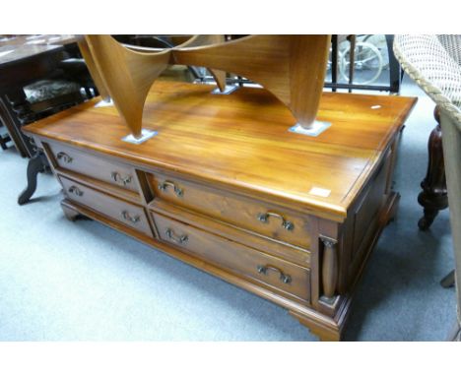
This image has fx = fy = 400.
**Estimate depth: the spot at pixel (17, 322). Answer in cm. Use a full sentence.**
The spot at pixel (17, 322) appears at a camera distance of 132.0 cm.

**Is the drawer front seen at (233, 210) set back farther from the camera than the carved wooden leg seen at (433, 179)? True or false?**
False.

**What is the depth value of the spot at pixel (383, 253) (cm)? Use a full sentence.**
Measured from the camera, the spot at pixel (383, 253) is 134.5 cm away.

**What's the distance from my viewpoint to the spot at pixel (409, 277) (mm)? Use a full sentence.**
The distance between the lens and the spot at pixel (409, 277) is 1250 mm.

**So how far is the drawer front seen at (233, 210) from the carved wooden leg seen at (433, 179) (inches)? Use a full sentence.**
The straight-line distance between the drawer front seen at (233, 210) and the carved wooden leg seen at (433, 179) is 27.5 in.

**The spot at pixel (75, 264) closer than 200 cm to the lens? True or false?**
True.

